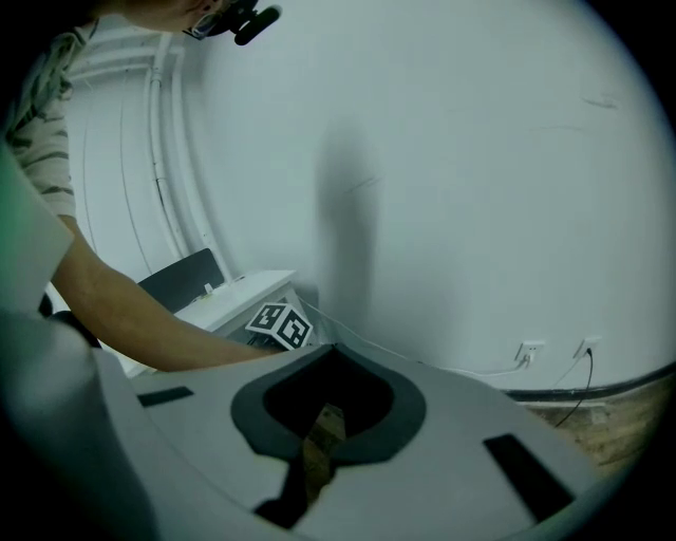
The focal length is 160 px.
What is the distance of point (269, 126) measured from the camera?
507 millimetres

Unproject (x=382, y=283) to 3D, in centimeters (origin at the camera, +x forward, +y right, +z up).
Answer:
(56.0, 16.6, -4.9)

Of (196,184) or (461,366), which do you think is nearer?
(461,366)

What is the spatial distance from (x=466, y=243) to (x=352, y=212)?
1.119 feet

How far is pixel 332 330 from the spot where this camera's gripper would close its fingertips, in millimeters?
846

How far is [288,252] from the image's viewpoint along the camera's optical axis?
2.604 ft

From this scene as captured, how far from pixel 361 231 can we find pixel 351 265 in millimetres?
145

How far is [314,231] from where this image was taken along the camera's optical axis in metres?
0.632

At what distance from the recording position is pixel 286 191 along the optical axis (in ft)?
2.020

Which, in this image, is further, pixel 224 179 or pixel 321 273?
pixel 224 179

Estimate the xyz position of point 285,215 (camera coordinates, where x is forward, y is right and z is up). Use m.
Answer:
(0.682, -0.226, 0.246)

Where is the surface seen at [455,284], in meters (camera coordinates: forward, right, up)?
(0.406, 0.349, -0.043)

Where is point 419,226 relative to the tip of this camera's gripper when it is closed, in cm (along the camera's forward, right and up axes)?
(29.2, 23.3, 17.0)

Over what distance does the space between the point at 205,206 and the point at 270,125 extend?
0.770m

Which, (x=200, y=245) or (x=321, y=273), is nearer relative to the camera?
(x=321, y=273)

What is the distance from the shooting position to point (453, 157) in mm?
272

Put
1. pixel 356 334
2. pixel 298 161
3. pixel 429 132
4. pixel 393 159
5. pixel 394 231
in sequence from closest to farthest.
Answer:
pixel 429 132 → pixel 393 159 → pixel 394 231 → pixel 298 161 → pixel 356 334

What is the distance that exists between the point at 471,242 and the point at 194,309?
43.68 inches

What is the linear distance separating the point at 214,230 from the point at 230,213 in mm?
166

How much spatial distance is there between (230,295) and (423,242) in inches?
30.06

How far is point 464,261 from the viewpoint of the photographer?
36.5cm

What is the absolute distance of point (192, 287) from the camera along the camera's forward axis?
75.9cm

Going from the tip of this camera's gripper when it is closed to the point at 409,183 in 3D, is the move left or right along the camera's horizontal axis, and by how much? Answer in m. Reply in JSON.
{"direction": "right", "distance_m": 0.193}

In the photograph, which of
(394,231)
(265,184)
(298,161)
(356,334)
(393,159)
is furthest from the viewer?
(356,334)

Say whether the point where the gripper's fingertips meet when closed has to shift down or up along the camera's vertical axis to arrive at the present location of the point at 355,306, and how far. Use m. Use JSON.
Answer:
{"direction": "down", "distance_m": 0.111}

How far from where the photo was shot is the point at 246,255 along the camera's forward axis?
44.67 inches

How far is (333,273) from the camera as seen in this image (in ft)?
2.228
